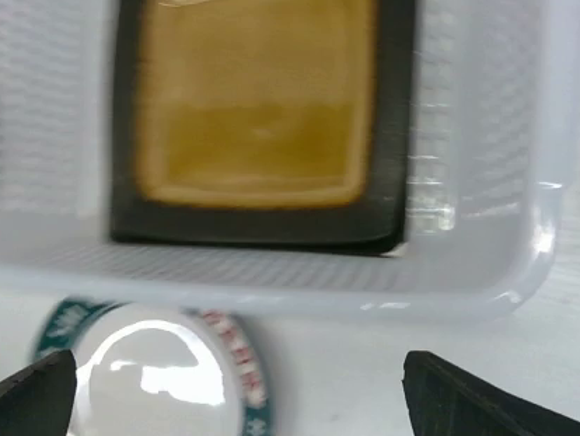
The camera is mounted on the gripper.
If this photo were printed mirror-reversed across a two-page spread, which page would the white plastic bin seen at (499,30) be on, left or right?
left
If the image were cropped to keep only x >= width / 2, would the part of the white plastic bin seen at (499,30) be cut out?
no
